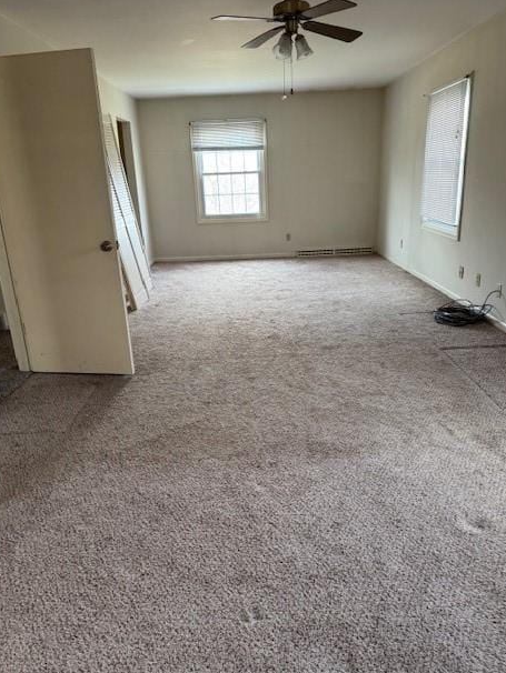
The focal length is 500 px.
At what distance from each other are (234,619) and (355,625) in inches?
14.5

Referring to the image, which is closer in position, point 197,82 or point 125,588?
point 125,588

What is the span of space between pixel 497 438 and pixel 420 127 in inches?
177

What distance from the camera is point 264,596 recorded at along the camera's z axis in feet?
5.24

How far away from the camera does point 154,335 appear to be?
14.1ft

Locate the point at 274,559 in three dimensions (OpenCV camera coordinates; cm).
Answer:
(8, 79, 175)

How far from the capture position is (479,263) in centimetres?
444

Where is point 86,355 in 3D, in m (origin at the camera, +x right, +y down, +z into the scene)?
(-1.16, 0.14, 3.45)

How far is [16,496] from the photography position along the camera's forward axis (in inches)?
84.5

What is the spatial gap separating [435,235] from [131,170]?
4.18 meters

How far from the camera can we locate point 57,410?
117 inches

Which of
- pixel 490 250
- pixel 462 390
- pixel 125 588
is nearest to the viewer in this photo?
pixel 125 588

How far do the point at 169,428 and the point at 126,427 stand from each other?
0.81 ft

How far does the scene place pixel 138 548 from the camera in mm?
1830

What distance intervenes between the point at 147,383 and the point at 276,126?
17.9 feet

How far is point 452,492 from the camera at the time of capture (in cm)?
207

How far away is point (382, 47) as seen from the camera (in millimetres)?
4801

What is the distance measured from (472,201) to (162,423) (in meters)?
3.50

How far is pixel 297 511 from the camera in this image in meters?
2.00

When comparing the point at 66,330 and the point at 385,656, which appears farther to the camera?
the point at 66,330

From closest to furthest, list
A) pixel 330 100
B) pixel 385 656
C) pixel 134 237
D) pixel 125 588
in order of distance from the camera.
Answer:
pixel 385 656, pixel 125 588, pixel 134 237, pixel 330 100

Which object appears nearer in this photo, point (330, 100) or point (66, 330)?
point (66, 330)

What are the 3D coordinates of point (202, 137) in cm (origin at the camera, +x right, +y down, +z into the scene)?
(-74, -297, 742)
